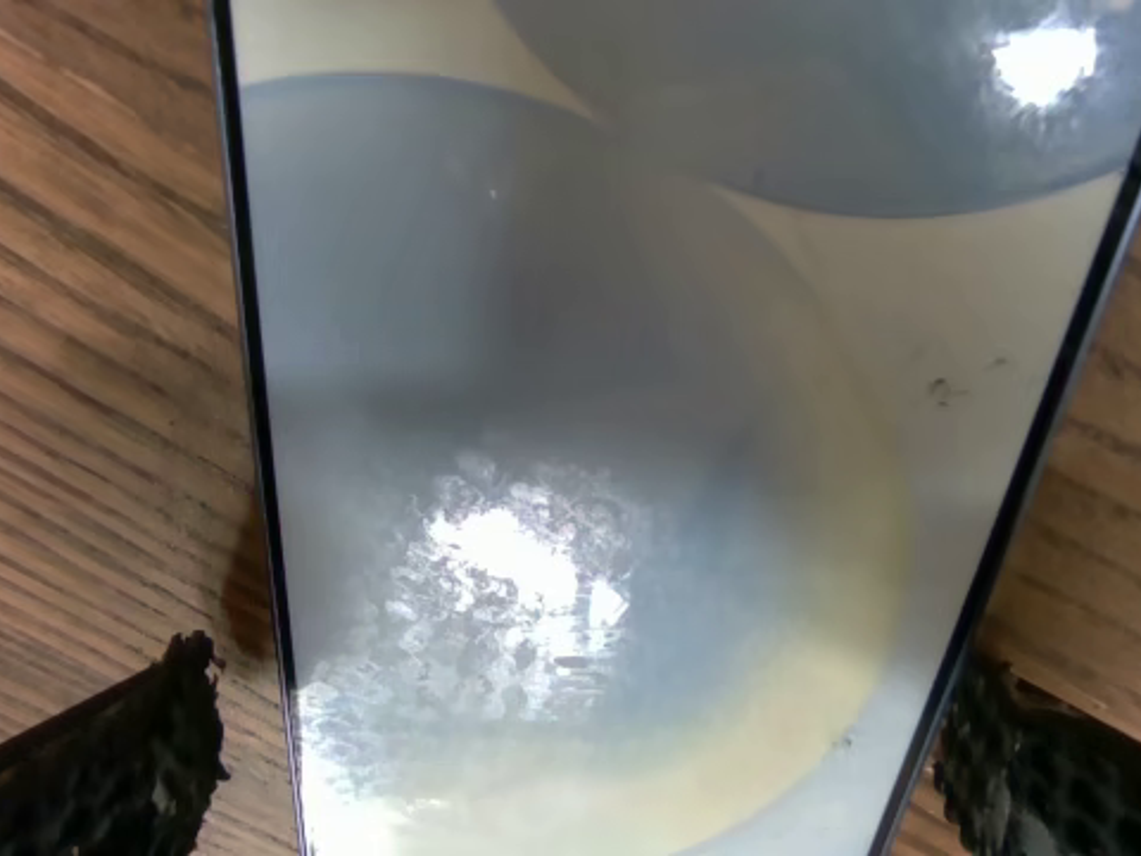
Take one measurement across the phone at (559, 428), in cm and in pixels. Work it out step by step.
Real span ≈ 8.5 cm
Opposite edges: (255, 428), (1051, 428)
Apparent span = 1051 - 255 = 796 px
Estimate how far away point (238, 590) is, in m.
0.097
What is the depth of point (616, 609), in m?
0.092
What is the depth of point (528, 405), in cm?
8.2
